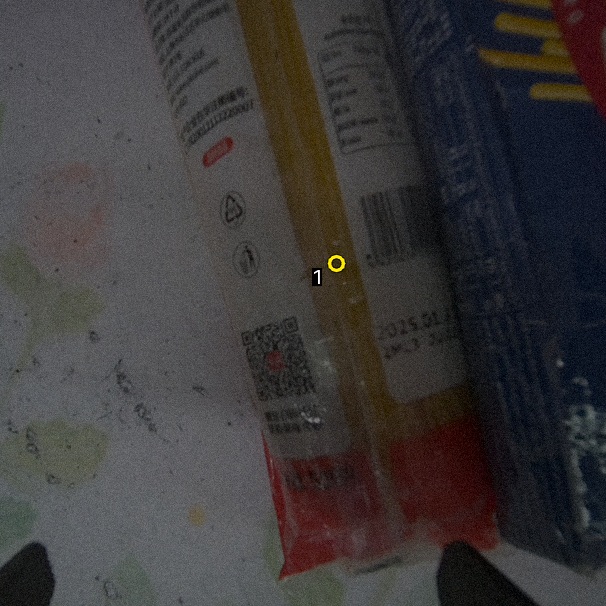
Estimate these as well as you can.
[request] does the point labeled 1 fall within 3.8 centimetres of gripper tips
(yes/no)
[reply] No
